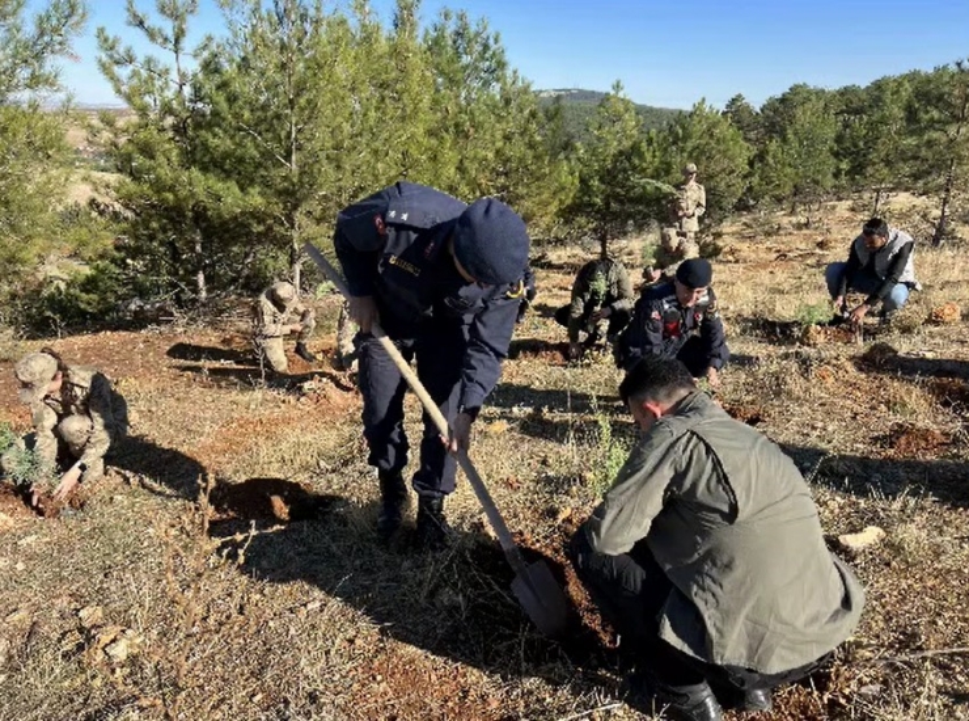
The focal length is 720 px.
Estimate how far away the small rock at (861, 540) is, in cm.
302.3
